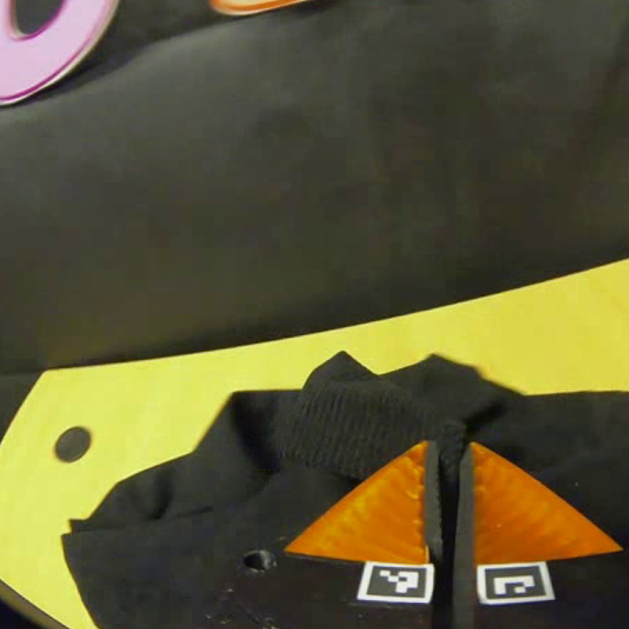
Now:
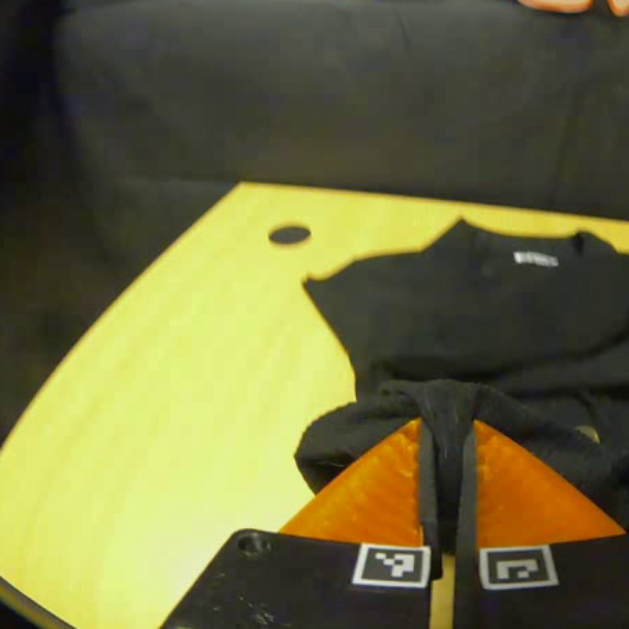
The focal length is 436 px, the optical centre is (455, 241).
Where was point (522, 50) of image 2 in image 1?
[269, 80]
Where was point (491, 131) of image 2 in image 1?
[274, 218]
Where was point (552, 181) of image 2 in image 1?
[401, 257]
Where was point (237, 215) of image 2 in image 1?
[34, 422]
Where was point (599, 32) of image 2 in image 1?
[378, 12]
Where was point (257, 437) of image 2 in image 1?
out of view
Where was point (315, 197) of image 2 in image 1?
[103, 379]
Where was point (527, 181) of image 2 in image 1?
[364, 269]
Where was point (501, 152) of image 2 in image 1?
[303, 242]
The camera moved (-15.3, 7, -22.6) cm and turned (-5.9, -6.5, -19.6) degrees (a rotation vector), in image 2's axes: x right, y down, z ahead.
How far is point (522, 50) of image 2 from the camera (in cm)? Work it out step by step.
In image 1: (269, 80)
Lens distortion: too large to triangulate
Depth ≈ 54.9 cm
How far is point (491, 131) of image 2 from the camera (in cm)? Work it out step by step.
In image 1: (274, 218)
Lens distortion: too large to triangulate
Depth ≈ 61.6 cm
